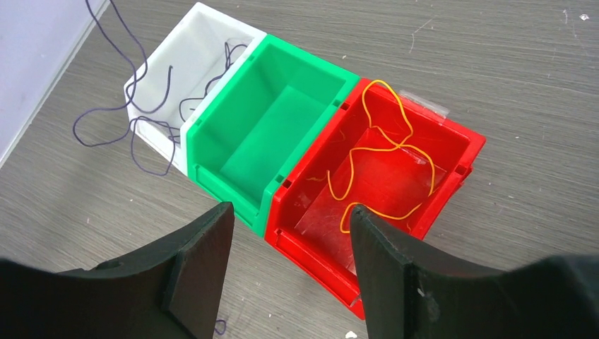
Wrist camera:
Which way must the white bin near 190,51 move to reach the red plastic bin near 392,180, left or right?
Right
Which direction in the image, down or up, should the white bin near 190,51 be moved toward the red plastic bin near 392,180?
Down
